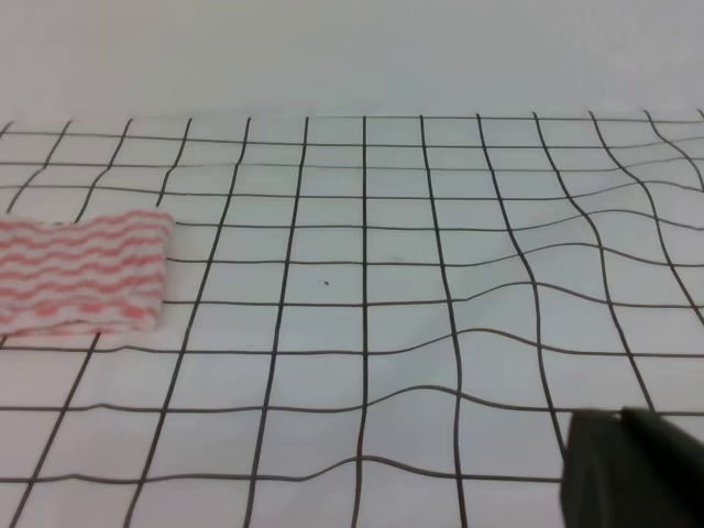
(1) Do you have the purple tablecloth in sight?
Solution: No.
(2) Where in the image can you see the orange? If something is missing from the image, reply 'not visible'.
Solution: not visible
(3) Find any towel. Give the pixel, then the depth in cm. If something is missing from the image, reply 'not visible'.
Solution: (81, 273), 37.8 centimeters
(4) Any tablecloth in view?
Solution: Yes.
